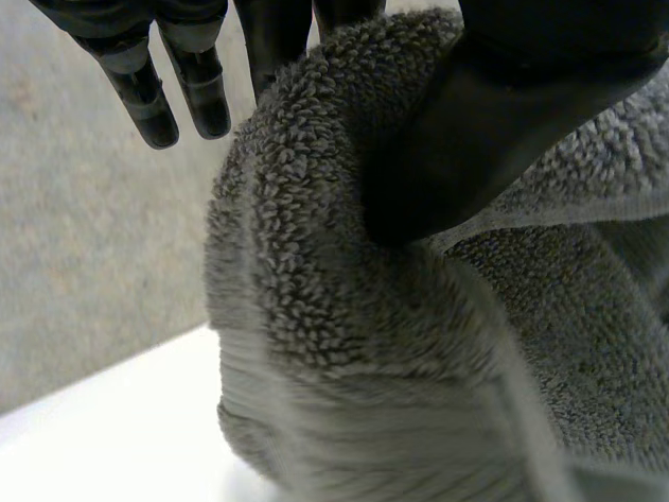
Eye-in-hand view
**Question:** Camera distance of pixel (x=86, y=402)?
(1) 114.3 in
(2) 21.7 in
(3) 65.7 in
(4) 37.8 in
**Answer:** (2) 21.7 in

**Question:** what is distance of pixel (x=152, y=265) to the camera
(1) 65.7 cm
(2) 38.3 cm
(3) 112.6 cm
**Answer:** (1) 65.7 cm

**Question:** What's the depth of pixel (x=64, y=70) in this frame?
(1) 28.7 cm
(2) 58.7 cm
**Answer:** (2) 58.7 cm

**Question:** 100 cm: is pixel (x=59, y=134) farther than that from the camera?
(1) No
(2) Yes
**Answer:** (1) No

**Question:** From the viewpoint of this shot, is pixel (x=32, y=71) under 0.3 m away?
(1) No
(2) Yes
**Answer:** (1) No

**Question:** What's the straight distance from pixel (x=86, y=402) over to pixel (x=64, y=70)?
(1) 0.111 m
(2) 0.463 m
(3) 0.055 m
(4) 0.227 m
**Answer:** (2) 0.463 m

